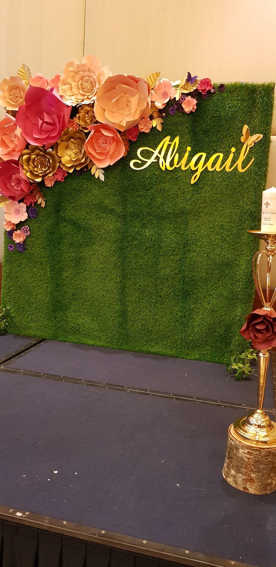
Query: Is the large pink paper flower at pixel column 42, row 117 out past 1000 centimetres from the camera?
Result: no
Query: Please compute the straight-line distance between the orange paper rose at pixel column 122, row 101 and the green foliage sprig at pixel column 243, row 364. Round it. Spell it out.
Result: two hundred fifteen centimetres
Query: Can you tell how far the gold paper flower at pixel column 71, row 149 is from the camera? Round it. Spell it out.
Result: four hundred seventy-five centimetres
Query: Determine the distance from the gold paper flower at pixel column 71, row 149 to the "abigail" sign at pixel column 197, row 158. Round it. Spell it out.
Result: ninety-eight centimetres
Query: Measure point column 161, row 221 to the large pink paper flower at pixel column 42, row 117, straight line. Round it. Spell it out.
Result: one hundred twenty-one centimetres
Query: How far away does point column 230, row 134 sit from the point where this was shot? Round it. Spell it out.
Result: four hundred forty-seven centimetres
